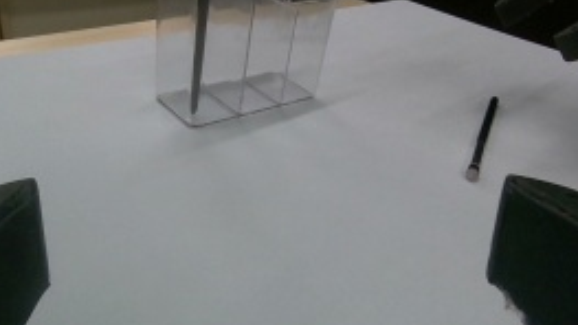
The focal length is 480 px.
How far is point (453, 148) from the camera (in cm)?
35.9
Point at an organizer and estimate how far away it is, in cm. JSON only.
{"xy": [269, 12], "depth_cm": 32.7}
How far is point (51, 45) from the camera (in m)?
0.511
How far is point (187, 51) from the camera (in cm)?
32.1
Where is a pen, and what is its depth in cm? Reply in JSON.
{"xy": [493, 104], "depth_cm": 41.6}
